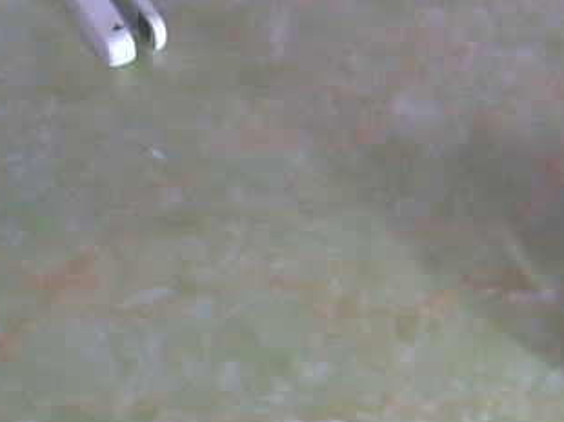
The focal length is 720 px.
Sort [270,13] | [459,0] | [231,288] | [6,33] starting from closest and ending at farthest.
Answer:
[231,288], [6,33], [270,13], [459,0]

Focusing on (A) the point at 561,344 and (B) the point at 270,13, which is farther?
(B) the point at 270,13

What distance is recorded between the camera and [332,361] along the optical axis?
41.3 centimetres

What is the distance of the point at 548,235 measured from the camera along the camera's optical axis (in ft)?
1.571

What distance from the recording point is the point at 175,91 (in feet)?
1.490

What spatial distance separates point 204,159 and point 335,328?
129 millimetres

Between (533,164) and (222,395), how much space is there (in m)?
0.270

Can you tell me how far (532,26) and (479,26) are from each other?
48mm

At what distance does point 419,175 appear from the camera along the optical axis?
1.551 feet

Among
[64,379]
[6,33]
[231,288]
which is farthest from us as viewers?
[6,33]

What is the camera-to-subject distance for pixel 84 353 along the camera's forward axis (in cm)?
38.5

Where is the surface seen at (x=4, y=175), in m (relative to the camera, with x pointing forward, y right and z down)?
(0.411, -0.155, -0.020)

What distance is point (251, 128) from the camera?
45.7 centimetres

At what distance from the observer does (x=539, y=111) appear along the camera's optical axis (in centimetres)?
51.7

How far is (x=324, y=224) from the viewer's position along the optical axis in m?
0.444

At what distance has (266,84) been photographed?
471 mm

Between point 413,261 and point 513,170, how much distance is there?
0.108 m

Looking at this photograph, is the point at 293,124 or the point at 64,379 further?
the point at 293,124

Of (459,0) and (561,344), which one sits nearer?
(561,344)

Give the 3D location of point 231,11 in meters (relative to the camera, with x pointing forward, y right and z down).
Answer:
(0.486, -0.033, -0.136)

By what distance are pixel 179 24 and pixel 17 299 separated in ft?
0.666

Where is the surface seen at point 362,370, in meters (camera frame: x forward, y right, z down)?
(0.415, 0.048, 0.092)

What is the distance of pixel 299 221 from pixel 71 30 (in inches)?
7.34
